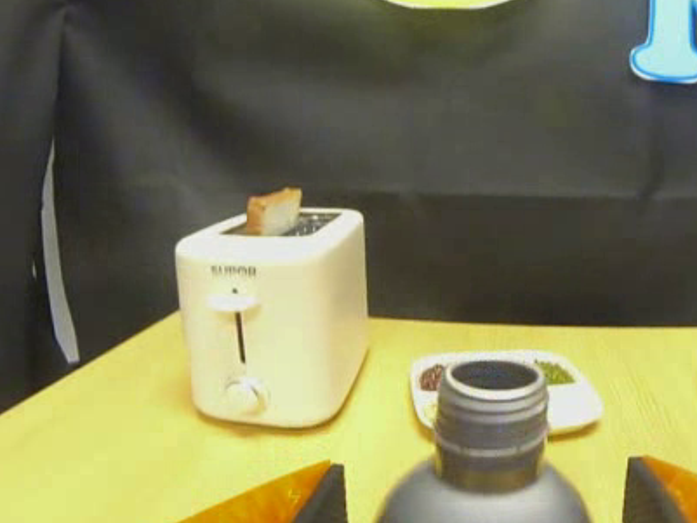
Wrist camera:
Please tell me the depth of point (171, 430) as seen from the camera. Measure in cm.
41.7 centimeters
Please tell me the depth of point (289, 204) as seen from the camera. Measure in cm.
49.9 centimeters
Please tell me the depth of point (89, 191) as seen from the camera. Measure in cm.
80.8 centimeters
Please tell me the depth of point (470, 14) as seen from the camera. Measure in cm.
64.2 centimeters
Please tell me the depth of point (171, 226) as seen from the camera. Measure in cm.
78.8 centimeters
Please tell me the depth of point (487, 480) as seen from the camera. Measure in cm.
11.8 centimeters
